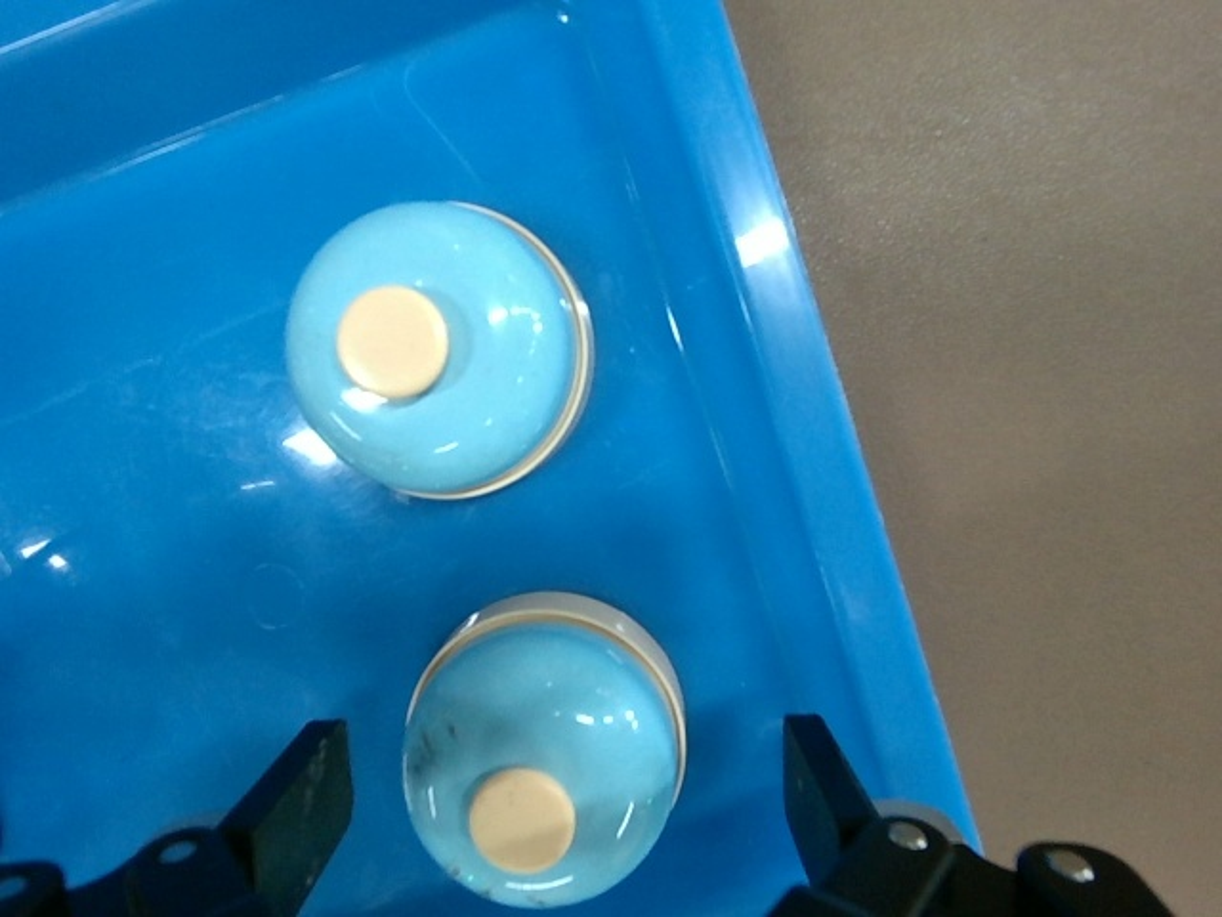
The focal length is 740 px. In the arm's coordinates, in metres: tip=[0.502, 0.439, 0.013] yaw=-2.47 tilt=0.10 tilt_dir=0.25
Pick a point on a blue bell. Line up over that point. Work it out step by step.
Blue bell: pixel (543, 747)
Going straight down, the gripper lands at: (566, 730)
Error right in the image ≈ 0.000 m
Error up in the image ≈ 0.009 m (measured parallel to the ground, though from here the point appears below the landing spot)
Image right, in the arm's axes = (cos(yaw), sin(yaw)) = (cos(-2.47), sin(-2.47)) = (-0.783, -0.622)
Image up, in the arm's axes = (-sin(yaw), cos(yaw)) = (0.622, -0.783)
Move = error right * image right + error up * image up = 0.000 * (-0.783, -0.622) + 0.009 * (0.622, -0.783) = (0.006, -0.007) m
Target = tip + move = (0.502, 0.439) + (0.006, -0.007) = (0.508, 0.432) m
Distance to move = sqrt(0.006^2 + (-0.007)^2) = 0.009 m
Already lined up (within 0.02 m)? 0.009 < 0.02, so yes
